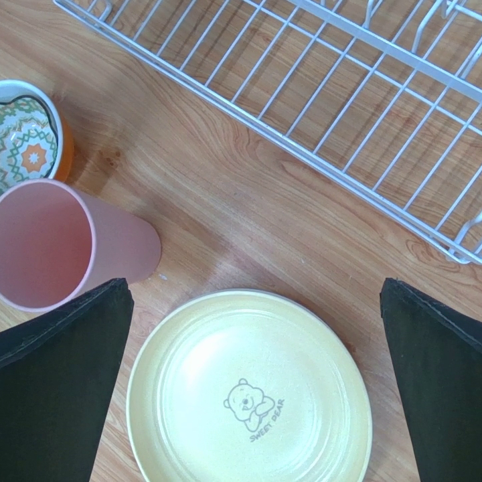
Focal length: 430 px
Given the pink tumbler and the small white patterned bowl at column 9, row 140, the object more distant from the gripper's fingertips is the small white patterned bowl.
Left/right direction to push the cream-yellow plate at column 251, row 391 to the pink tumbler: left.
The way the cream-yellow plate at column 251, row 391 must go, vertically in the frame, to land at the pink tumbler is up.
